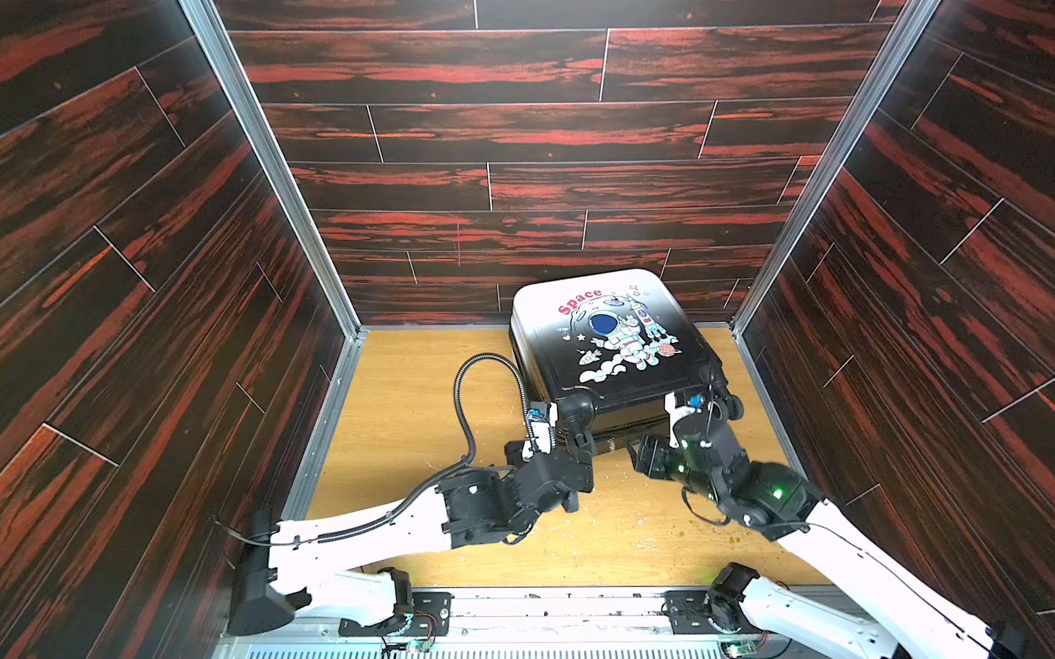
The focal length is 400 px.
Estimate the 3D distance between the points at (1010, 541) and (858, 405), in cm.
30.0
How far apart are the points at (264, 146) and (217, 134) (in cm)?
9.9
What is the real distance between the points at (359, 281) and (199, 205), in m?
0.451
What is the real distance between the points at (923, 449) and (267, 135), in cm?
135.2
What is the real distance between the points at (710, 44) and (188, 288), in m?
0.986
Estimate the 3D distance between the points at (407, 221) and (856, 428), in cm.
107.8
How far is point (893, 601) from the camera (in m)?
0.415
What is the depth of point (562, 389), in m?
0.801
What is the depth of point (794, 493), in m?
0.476
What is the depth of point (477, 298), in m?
1.172
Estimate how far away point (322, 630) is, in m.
0.733
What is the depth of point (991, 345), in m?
0.576
